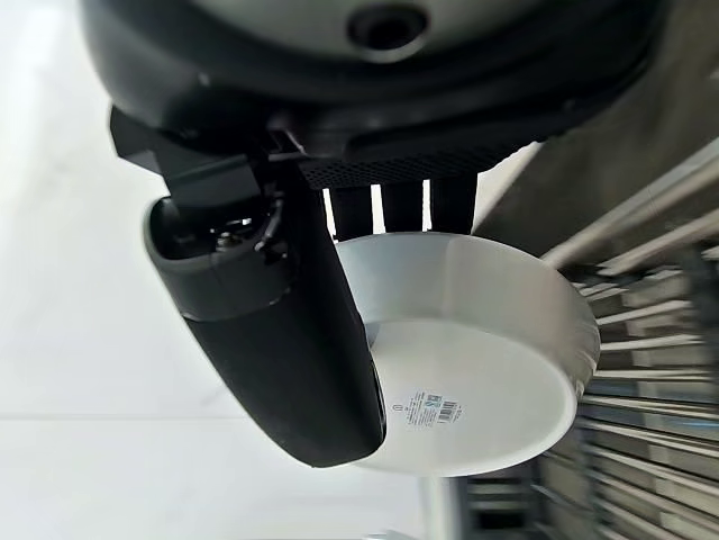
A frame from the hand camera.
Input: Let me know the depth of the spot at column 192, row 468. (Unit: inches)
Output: 19.1 inches or so.
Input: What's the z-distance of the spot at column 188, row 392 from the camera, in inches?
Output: That's 19.6 inches.
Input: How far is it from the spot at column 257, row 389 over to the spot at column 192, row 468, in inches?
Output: 20.7 inches
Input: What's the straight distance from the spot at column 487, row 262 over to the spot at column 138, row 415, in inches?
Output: approx 22.2 inches
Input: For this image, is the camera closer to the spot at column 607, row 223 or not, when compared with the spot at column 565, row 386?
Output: no
